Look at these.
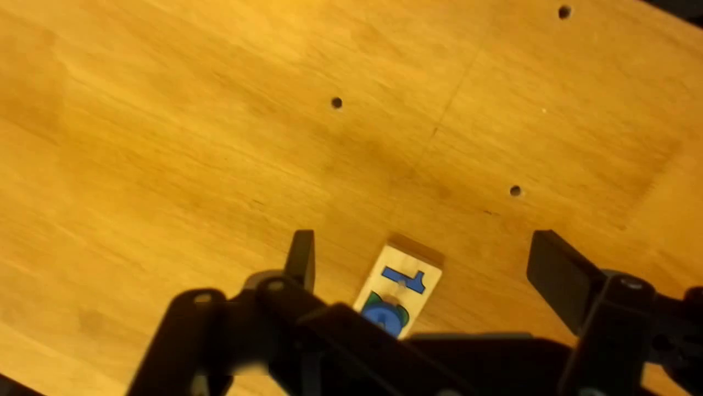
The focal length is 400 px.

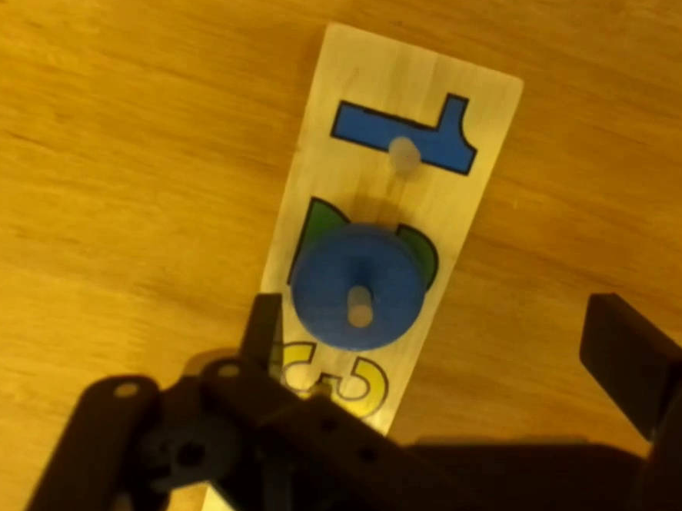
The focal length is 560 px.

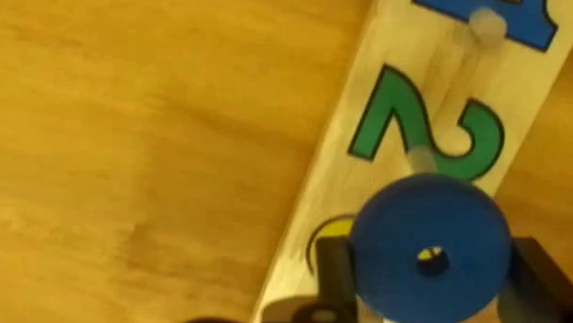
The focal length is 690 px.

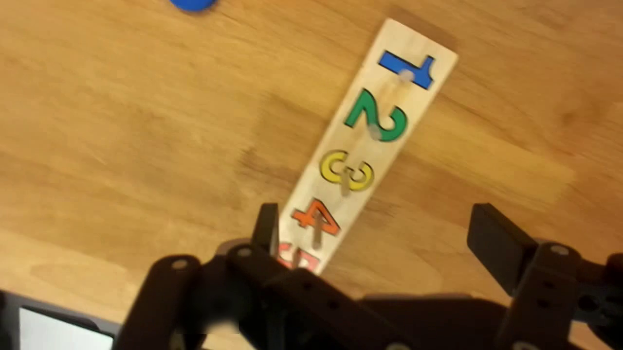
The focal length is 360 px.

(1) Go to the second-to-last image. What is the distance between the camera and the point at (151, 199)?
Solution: 22.1 cm
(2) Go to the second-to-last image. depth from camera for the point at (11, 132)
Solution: 21.4 cm
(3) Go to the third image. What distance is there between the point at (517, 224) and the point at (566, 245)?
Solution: 1.9 cm
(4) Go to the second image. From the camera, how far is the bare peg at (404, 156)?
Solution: 16.2 cm
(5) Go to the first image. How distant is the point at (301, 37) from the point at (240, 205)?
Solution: 15.3 cm
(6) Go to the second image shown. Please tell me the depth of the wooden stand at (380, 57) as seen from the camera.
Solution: 15.2 cm
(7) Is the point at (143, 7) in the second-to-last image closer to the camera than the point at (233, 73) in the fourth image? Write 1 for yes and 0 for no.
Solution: 1
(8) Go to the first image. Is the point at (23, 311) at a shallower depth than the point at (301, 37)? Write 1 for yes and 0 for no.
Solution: 0
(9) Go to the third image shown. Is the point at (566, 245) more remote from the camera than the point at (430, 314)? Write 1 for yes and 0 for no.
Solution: 1
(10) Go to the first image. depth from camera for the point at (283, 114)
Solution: 33.3 cm
